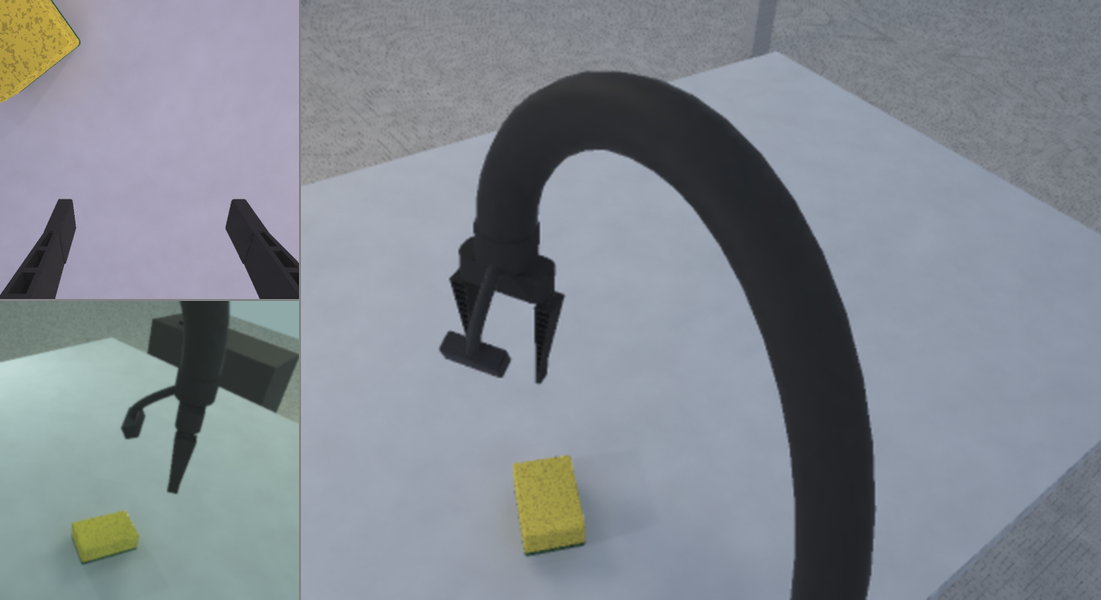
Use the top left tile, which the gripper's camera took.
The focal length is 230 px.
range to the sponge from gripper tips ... 12.9 centimeters.
